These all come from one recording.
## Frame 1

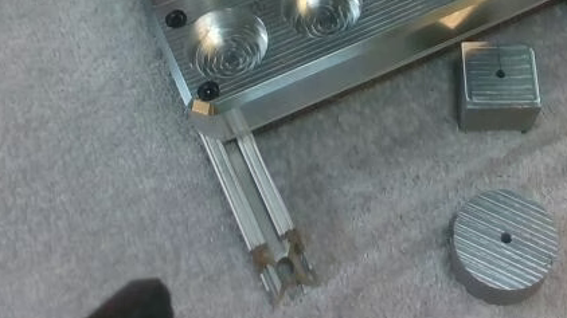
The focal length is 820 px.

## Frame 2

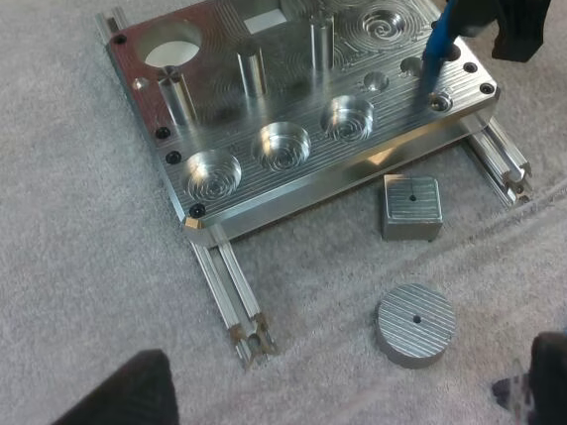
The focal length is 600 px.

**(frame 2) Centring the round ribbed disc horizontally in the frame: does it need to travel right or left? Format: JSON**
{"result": "left"}

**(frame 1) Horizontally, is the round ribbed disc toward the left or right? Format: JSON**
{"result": "right"}

